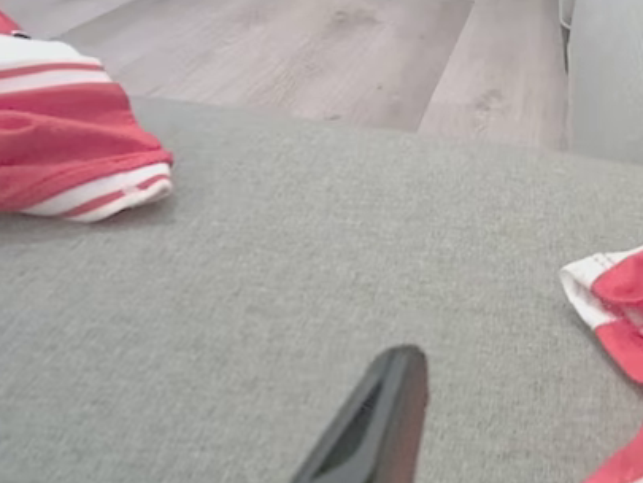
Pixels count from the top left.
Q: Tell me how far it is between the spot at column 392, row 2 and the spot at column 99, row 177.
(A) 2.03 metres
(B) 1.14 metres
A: A
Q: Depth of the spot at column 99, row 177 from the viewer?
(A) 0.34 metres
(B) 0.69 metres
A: A
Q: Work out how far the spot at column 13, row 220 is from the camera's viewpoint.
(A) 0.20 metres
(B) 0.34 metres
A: B
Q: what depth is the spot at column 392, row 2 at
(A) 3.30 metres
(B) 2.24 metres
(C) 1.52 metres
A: B
